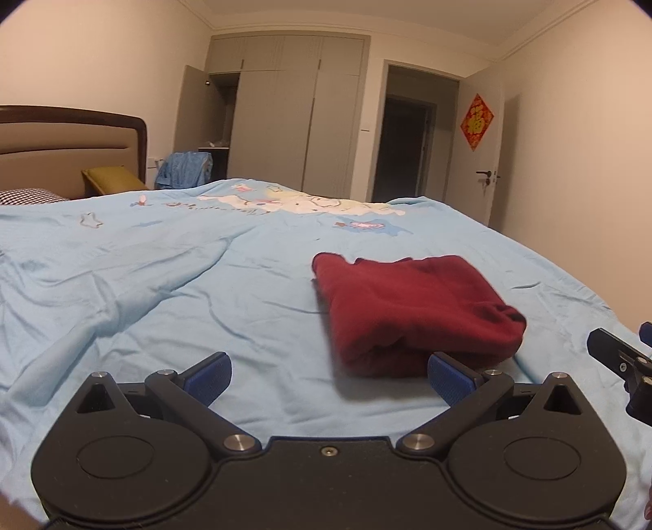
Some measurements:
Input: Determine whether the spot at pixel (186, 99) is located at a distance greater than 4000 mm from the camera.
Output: no
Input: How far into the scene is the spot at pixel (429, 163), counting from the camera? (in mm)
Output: Around 4040 mm.
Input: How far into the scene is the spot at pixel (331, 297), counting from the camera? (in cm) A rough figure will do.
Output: Its depth is about 33 cm.
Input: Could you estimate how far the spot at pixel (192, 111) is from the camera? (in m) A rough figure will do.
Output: The depth is 2.65 m.
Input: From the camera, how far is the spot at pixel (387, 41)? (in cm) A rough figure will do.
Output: Its depth is about 245 cm.
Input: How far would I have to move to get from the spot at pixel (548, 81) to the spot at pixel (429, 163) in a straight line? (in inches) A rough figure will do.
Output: Around 97 in.
